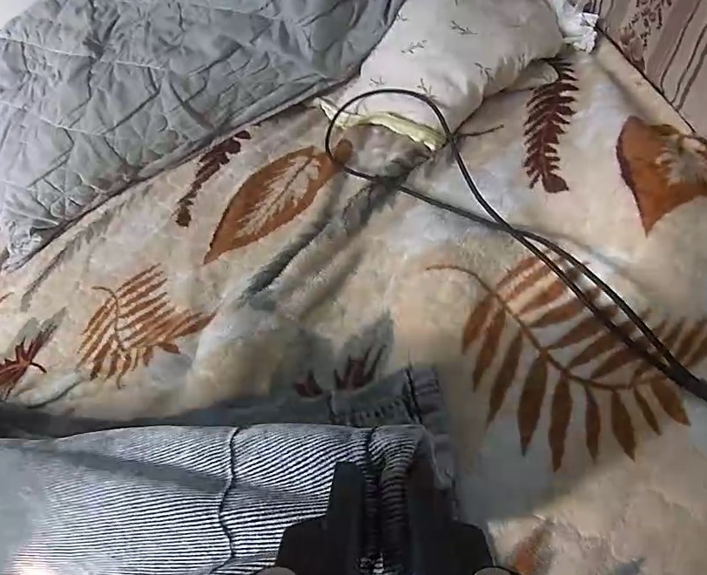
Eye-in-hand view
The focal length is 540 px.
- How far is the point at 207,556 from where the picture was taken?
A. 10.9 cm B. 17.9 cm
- B.
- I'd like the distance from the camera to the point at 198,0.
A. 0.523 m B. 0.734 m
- A.
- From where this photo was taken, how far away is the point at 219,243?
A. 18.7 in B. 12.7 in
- A.
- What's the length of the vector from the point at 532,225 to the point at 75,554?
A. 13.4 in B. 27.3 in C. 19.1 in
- A.
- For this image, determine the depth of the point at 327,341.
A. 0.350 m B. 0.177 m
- A.
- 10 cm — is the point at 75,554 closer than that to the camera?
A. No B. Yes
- A.
